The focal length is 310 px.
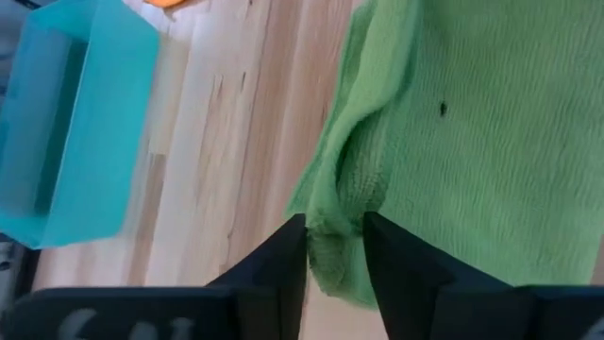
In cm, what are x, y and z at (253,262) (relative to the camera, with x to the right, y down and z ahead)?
(-1.2, 2.0, 6.9)

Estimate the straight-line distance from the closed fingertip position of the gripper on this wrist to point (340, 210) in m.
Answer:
0.006

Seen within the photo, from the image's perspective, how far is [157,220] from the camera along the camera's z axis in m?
0.30

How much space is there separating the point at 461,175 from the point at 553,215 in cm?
4.5

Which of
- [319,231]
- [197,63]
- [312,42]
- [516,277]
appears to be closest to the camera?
[319,231]

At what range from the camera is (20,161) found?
364 mm

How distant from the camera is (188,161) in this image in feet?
0.96

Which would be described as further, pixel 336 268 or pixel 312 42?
pixel 312 42

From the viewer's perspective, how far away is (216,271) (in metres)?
0.25

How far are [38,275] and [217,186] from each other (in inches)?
12.53

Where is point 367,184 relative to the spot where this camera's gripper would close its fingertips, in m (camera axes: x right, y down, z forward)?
(0.013, -0.015, 0.001)

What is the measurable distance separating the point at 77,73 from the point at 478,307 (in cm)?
50.7

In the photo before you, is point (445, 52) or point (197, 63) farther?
point (197, 63)

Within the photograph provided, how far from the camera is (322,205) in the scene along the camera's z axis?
4.25 inches

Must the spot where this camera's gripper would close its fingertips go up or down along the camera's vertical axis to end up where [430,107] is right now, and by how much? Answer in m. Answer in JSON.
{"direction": "up", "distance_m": 0.057}

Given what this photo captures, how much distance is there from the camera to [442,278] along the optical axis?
0.06 metres

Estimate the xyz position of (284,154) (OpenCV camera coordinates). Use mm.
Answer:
(-16, -14, 238)

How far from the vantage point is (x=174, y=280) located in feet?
0.89

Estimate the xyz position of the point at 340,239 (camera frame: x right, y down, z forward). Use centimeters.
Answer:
(1.3, 2.4, 10.9)

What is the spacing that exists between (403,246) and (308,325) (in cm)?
15.1

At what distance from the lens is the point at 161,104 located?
330mm

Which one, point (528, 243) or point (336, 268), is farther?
point (528, 243)

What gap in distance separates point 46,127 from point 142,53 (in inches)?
6.95

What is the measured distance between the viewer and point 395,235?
8.4 cm

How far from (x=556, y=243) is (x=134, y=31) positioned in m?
0.39

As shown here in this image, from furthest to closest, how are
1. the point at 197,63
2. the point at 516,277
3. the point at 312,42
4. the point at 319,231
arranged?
1. the point at 197,63
2. the point at 312,42
3. the point at 516,277
4. the point at 319,231

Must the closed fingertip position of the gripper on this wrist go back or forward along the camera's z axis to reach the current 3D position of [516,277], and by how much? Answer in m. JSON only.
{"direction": "forward", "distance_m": 0.038}
